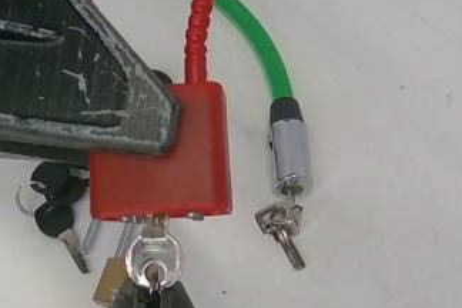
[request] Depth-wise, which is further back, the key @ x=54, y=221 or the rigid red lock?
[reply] key
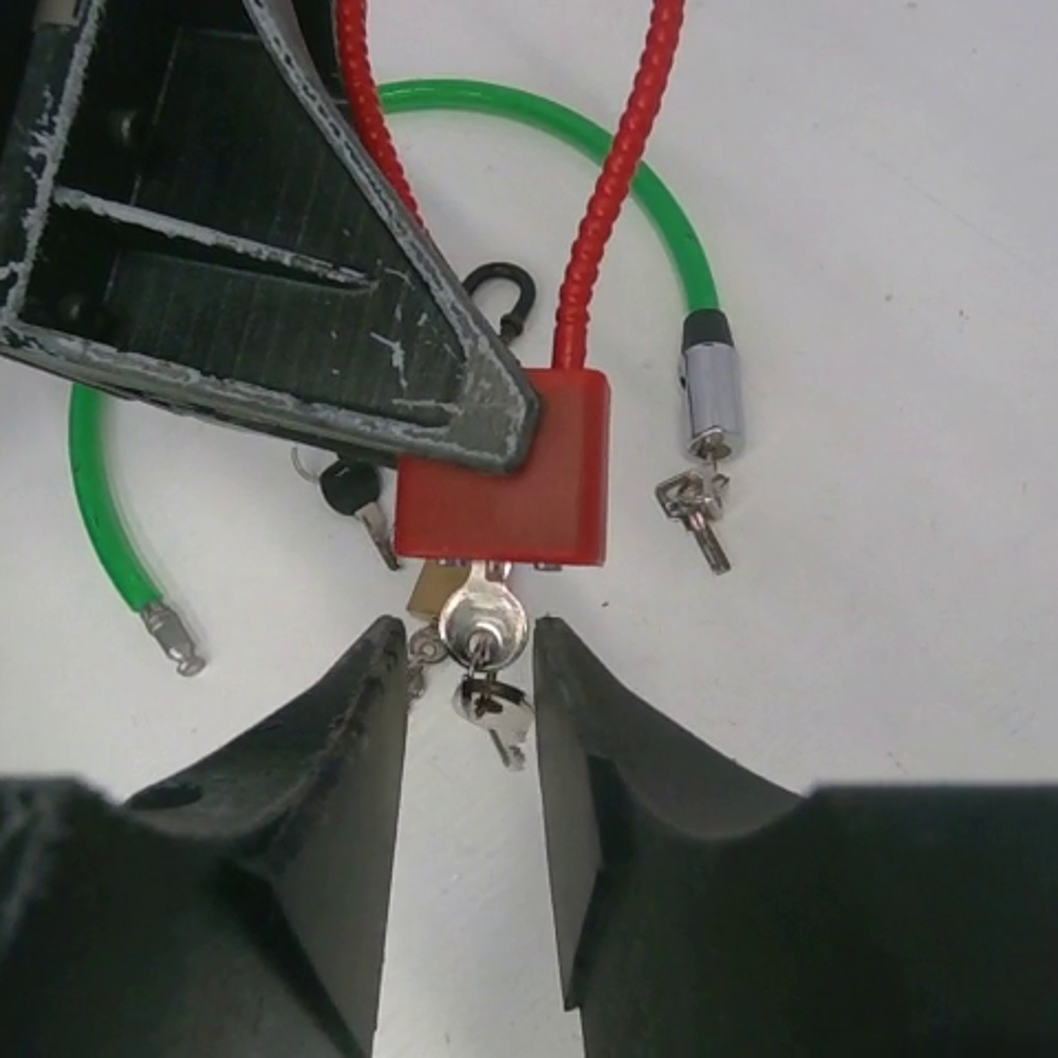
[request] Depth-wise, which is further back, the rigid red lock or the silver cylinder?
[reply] silver cylinder
